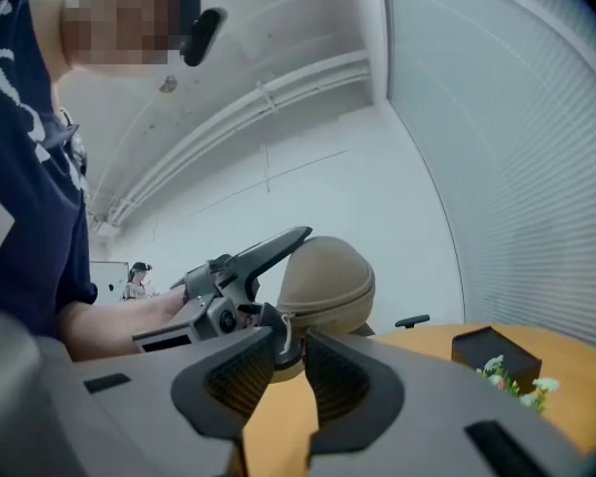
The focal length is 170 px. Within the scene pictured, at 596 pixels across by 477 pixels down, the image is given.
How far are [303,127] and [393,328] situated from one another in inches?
87.27

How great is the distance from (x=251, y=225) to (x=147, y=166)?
260.8 centimetres

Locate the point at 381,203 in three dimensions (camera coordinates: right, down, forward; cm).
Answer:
(69.8, -29.7, 132.9)

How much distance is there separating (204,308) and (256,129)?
8.261ft

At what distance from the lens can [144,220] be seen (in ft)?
9.09

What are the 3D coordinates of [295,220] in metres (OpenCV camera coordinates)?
(-0.020, -0.176, 1.603)

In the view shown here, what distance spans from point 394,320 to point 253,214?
1.66m

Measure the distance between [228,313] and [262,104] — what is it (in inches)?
77.79

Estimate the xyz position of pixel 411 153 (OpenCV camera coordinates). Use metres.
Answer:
(0.907, -0.685, 1.140)

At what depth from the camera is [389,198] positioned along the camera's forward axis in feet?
4.29

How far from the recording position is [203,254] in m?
1.97

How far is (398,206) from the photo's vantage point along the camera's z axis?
1261 millimetres

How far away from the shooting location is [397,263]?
1198 millimetres

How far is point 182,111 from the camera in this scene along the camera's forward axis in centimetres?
178.2

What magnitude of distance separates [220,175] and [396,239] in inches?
87.17

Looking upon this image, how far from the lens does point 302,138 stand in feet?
5.76

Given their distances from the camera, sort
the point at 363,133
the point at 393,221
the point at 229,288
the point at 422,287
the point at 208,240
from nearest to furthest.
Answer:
1. the point at 229,288
2. the point at 422,287
3. the point at 393,221
4. the point at 363,133
5. the point at 208,240

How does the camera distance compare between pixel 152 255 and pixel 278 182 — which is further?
pixel 152 255

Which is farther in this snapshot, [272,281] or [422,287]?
[272,281]

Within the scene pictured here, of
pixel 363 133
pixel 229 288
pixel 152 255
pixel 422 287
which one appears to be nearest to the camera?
pixel 229 288

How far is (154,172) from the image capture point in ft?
6.03

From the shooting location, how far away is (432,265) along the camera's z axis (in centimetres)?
107.4

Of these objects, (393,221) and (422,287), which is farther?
(393,221)
